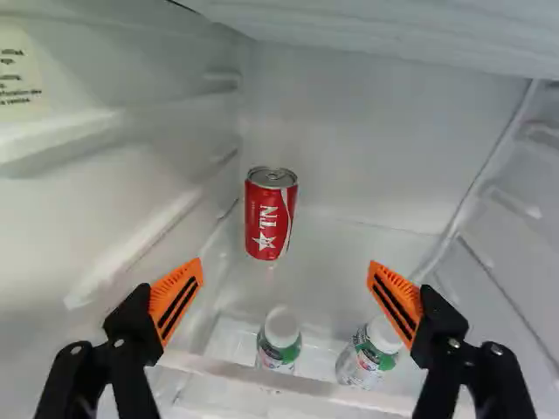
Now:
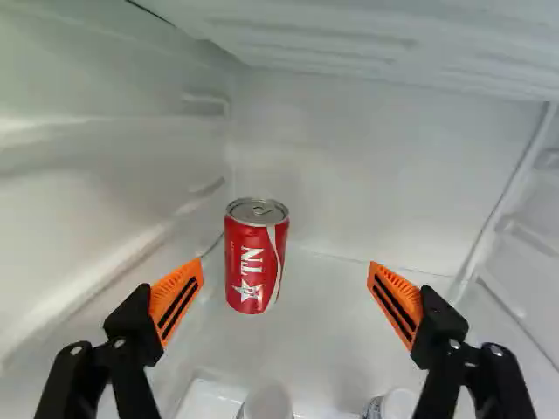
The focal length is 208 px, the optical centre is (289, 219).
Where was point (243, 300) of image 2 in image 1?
[261, 249]
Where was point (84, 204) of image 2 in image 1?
[147, 171]
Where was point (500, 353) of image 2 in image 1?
on the gripper
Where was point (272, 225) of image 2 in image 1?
[284, 188]
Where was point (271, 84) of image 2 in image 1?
[278, 57]
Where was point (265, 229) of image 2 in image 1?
[279, 191]
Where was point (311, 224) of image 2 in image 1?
[315, 190]
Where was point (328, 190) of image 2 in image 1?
[331, 159]
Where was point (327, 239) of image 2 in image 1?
[329, 203]
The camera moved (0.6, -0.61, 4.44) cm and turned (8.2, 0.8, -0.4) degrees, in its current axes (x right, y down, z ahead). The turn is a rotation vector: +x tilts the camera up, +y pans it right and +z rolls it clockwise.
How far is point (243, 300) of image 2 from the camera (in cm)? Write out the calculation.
Same point in image 1: (261, 249)
Lens distortion: small
With the camera's turn undone = (261, 249) rotated by (-8.2, -0.8, 0.4) degrees = (257, 280)
Disparity in y = 280 - 300 = -20 px
Pixels from centre = 280 - 219 = 61 px
Depth = (focal length * move down - pixels from centre * move ahead) / disparity = (208 * (-0.61) - 61 * 4.44) / (-20) = (-126.88 - 270.84) / (-20) = -397.72 / (-20) = 19.9 cm
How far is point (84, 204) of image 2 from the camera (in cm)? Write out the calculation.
Same point in image 1: (147, 171)
Lens distortion: small
With the camera's turn undone = (147, 171) rotated by (-8.2, -0.8, 0.4) degrees = (146, 200)
Disparity in x = 146 - 84 = 62 px
Pixels from centre = 146 - 289 = -143 px
Depth = (focal length * move right - pixels from centre * move ahead) / disparity = (208 * 0.6 - (-143) * 4.44) / 62 = (124.8 - (-634.92)) / 62 = 759.72 / 62 = 12.3 cm
